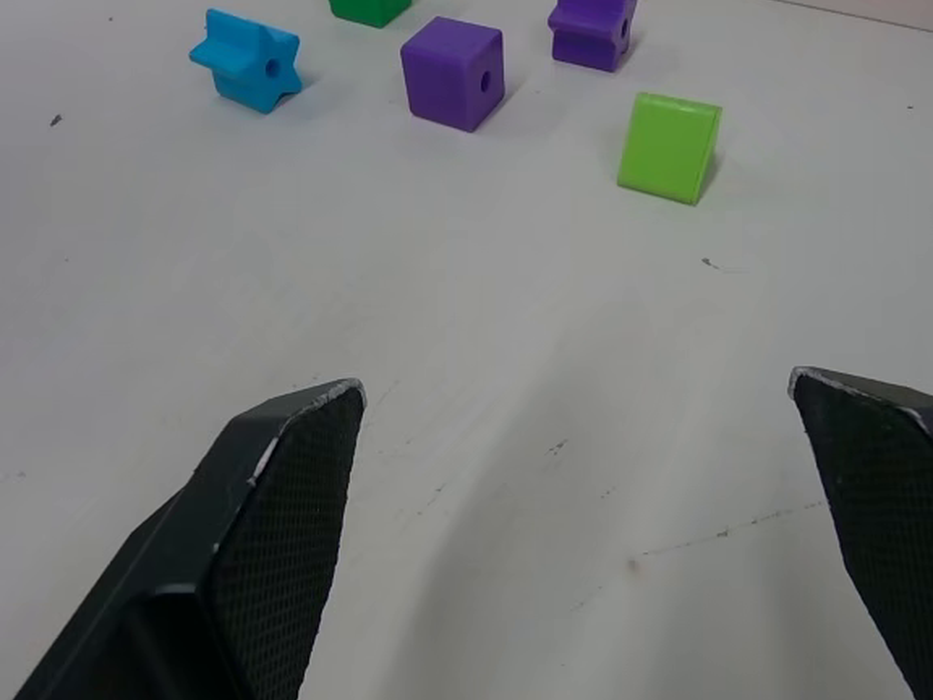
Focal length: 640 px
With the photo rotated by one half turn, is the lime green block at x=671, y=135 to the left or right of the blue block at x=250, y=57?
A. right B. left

B

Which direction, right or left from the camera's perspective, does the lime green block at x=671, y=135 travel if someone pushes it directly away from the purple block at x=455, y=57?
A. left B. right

B

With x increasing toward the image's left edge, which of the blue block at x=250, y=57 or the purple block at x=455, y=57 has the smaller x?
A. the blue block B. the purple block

B

